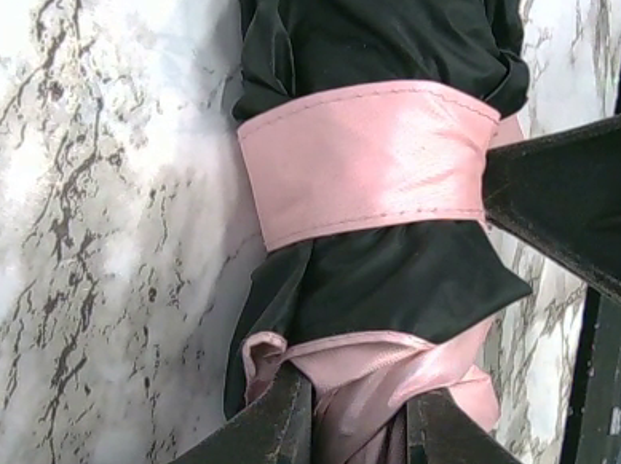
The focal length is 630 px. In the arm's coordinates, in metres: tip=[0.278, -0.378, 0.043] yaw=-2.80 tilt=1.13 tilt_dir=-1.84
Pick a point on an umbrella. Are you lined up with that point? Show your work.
Umbrella: at (383, 72)
Spot straight below the gripper: (367, 366)
Offset right in the picture ≈ -0.009 m (as if seen from straight overhead; perspective puts the point's pixel right of the landing spot)
Offset up in the picture ≈ 0.065 m
Picture right, in the arm's axes = (cos(yaw), sin(yaw)) = (cos(-2.80), sin(-2.80)) = (-0.942, -0.335)
Picture up, in the arm's axes = (-sin(yaw), cos(yaw)) = (0.335, -0.942)
Move = offset right × picture right + offset up × picture up = -0.009 × (-0.942, -0.335) + 0.065 × (0.335, -0.942) = (0.030, -0.058) m
Goal = tip + move = (0.278, -0.378) + (0.030, -0.058) = (0.308, -0.436) m
Distance to move = √(0.030² + (-0.058)²) = 0.065 m
Lined up (within 0.02 m)? 0.065 ≥ 0.02, so no
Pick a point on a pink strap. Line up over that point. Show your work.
Pink strap: at (383, 153)
Spot straight below the gripper: (367, 366)
Offset right in the picture ≈ -0.012 m (as if seen from straight overhead; perspective puts the point's pixel right of the landing spot)
Offset up in the picture ≈ 0.047 m
Picture right, in the arm's axes = (cos(yaw), sin(yaw)) = (cos(-2.80), sin(-2.80)) = (-0.942, -0.335)
Picture up, in the arm's axes = (-sin(yaw), cos(yaw)) = (0.335, -0.942)
Move = offset right × picture right + offset up × picture up = -0.012 × (-0.942, -0.335) + 0.047 × (0.335, -0.942) = (0.027, -0.040) m
Goal = tip + move = (0.278, -0.378) + (0.027, -0.040) = (0.305, -0.418) m
Distance to move = √(0.027² + (-0.040)²) = 0.048 m
Already lined up (within 0.02 m)? 0.048 ≥ 0.02, so no
